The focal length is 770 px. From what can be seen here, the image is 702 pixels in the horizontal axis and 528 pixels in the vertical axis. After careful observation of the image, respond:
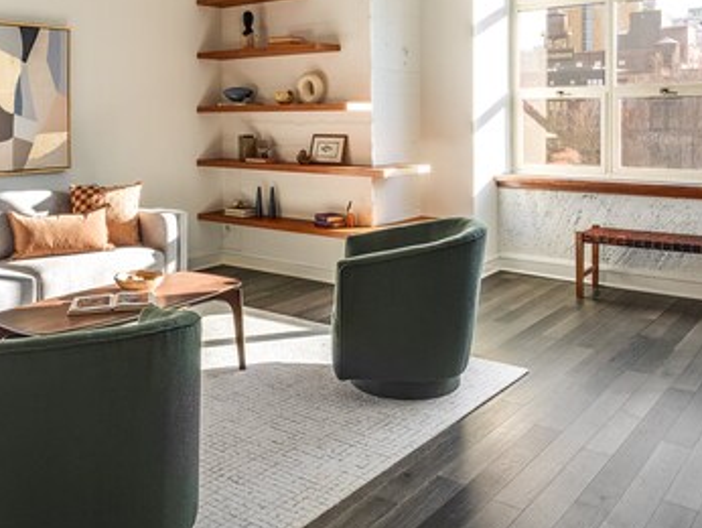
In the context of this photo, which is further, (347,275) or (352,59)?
(352,59)

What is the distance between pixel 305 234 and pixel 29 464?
164 inches

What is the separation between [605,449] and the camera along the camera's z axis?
3.13 metres

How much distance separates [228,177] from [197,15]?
1.38 metres

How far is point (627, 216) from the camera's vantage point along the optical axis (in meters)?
5.70

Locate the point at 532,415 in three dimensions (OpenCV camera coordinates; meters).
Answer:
(0.77, 0.64, 3.44)

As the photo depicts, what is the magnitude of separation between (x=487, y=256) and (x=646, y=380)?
7.88ft

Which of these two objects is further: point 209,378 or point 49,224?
point 49,224

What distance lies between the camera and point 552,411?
3492 mm

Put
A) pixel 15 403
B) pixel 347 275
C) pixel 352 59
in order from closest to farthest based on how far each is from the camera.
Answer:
pixel 15 403
pixel 347 275
pixel 352 59

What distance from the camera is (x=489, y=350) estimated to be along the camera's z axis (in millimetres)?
4318

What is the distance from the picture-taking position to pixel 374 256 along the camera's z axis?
335 cm

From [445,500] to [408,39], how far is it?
409cm

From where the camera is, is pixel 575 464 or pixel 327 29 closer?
pixel 575 464

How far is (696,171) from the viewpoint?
552 centimetres

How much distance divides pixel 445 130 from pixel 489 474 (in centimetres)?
359

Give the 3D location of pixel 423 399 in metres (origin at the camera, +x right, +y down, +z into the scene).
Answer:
(0.32, 0.59, 3.56)

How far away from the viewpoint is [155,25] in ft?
18.9

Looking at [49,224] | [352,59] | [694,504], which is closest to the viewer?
[694,504]

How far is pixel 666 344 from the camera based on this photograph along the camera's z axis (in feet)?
14.5

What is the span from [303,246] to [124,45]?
2063mm

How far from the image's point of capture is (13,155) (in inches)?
192

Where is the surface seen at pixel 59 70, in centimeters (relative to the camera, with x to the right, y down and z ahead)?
(-200, -132, 507)
